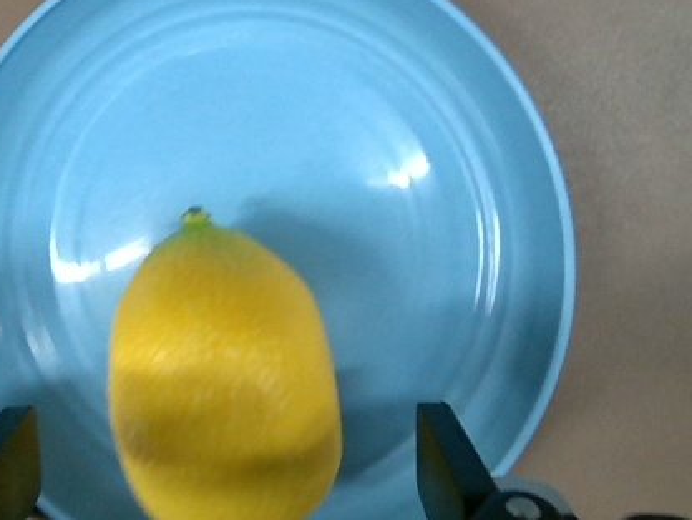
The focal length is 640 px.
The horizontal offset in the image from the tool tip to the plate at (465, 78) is 6.8 centimeters right.
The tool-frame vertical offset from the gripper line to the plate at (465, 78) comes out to 8.6 centimeters up.
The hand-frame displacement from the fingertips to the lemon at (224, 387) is 0.0 centimeters left, 1.2 centimeters up and 1.2 centimeters back.
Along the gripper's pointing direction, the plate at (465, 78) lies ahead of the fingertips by 3.3 centimeters.
